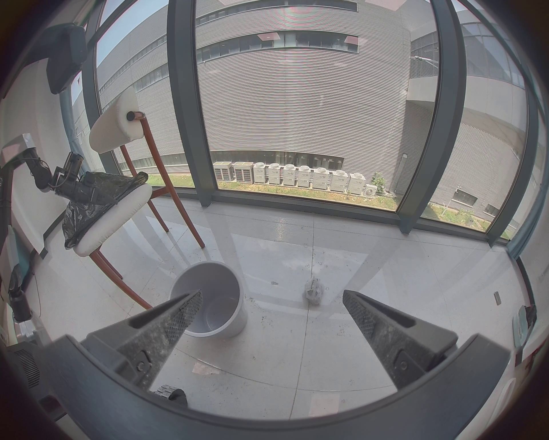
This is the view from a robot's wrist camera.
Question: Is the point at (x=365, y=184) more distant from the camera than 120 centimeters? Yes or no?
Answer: No.

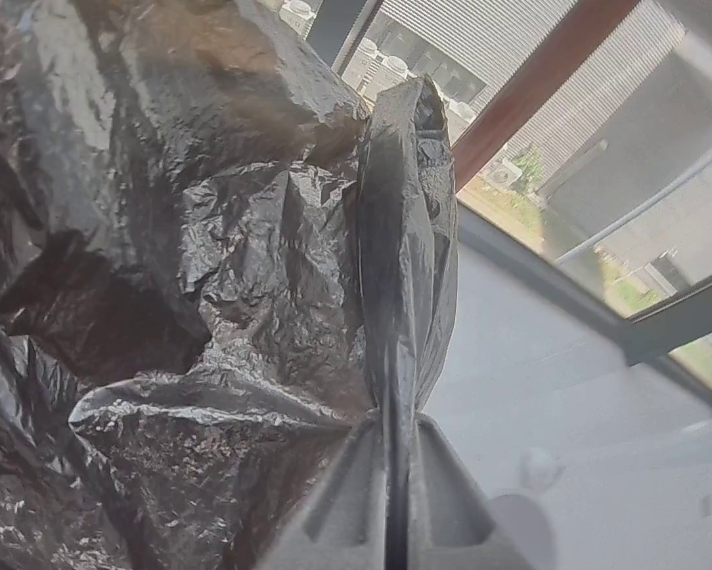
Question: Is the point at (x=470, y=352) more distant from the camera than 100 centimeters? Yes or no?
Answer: No.

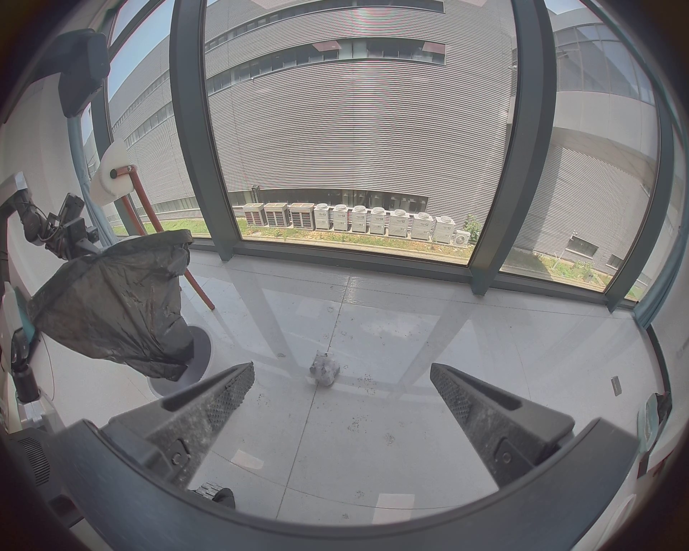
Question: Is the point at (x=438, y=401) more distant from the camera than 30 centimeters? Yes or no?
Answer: Yes.

